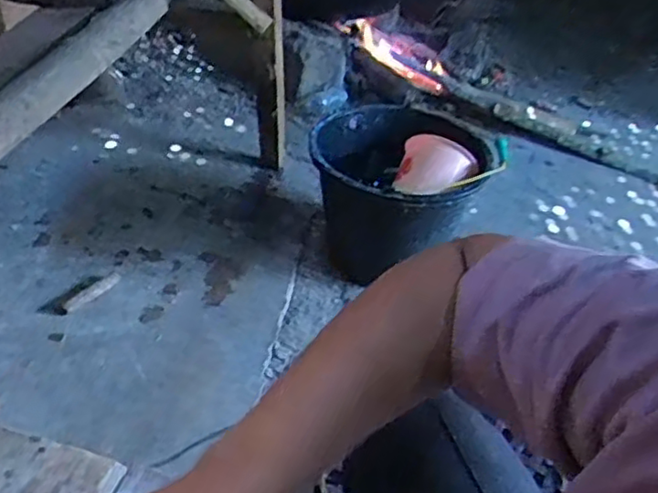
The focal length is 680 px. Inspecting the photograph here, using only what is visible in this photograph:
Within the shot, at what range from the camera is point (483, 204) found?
1.511 m

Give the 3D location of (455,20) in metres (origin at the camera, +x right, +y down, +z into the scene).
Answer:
(0.379, -0.677, 2.027)

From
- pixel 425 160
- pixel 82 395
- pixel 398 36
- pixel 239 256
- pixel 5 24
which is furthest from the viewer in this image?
pixel 398 36

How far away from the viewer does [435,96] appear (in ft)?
6.251

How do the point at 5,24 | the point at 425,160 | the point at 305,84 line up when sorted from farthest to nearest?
the point at 305,84 > the point at 5,24 > the point at 425,160

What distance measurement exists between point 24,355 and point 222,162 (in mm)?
639

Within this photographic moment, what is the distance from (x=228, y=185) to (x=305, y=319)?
0.411 m

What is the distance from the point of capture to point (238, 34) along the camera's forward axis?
1.367 m

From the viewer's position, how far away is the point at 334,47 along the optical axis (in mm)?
1821

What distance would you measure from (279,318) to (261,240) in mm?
215

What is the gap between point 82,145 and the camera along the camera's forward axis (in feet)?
5.112

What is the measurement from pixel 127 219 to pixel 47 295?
0.240 metres

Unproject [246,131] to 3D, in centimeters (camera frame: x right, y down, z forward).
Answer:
(-20.5, -28.6, 167.5)

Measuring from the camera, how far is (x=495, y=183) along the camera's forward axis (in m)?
1.576

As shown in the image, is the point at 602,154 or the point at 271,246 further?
the point at 602,154

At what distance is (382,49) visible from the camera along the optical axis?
1919mm

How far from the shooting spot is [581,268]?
0.351 meters

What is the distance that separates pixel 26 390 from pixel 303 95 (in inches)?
40.51

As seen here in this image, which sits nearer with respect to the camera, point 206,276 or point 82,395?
point 82,395

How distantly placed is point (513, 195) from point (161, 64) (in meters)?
1.016

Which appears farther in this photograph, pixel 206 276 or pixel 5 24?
pixel 5 24

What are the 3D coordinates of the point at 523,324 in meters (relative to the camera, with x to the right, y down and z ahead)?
(0.099, 0.040, 0.345)

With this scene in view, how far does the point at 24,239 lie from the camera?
4.248 feet
